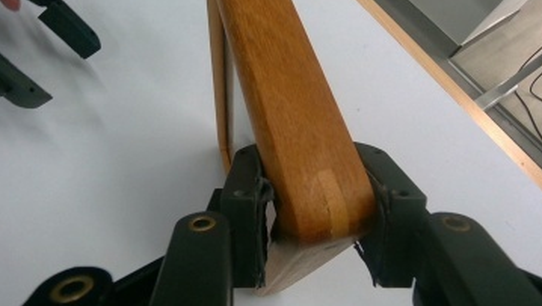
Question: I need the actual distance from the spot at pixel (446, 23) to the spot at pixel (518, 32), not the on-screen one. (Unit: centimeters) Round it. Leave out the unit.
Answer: 76

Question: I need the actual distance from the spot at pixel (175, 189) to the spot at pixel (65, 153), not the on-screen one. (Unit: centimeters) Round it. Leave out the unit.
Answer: 8

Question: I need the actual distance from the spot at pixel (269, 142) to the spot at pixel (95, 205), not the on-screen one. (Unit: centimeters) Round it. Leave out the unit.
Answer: 18

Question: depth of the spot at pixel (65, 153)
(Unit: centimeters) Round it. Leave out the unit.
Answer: 23

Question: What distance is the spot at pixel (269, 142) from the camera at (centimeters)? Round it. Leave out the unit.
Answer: 9

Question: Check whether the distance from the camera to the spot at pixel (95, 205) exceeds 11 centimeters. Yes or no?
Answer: Yes.

